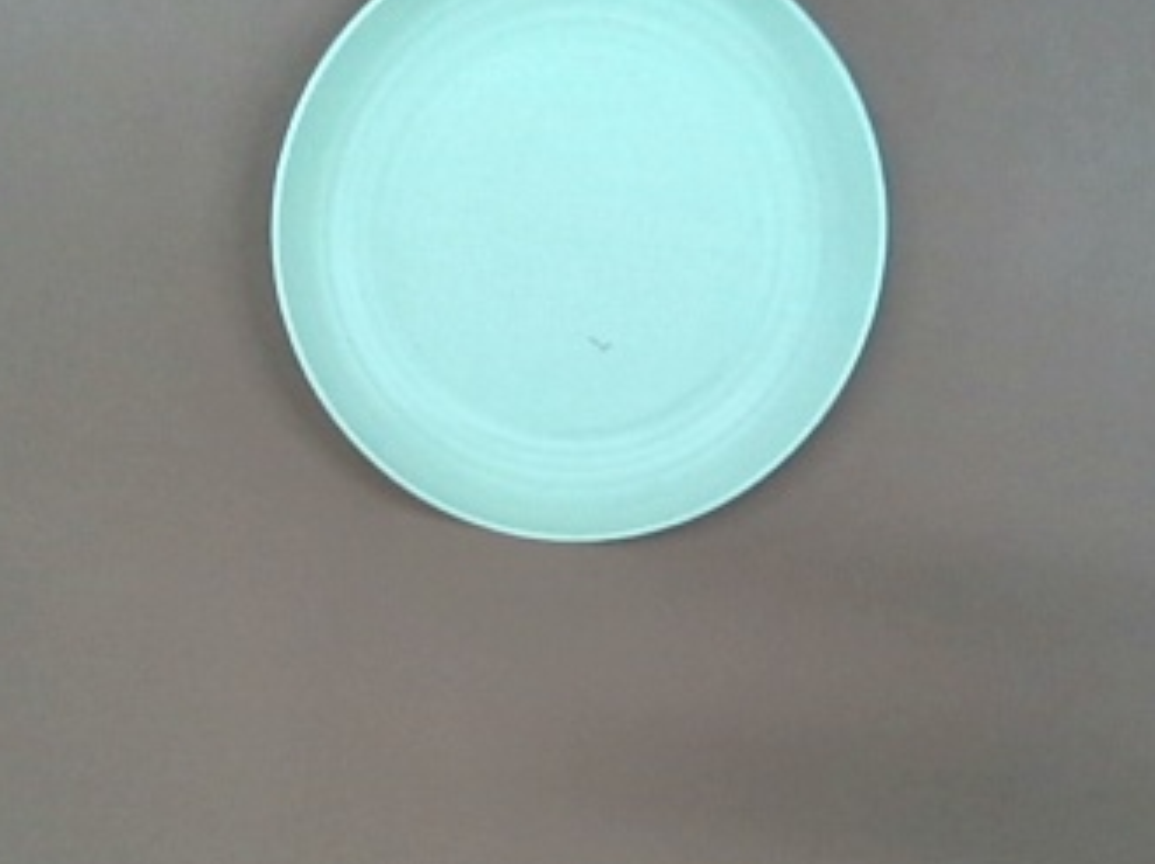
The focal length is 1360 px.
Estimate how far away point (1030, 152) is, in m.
0.52
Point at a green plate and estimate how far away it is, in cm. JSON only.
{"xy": [579, 194], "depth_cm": 51.2}
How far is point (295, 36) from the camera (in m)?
0.50
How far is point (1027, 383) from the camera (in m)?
0.54
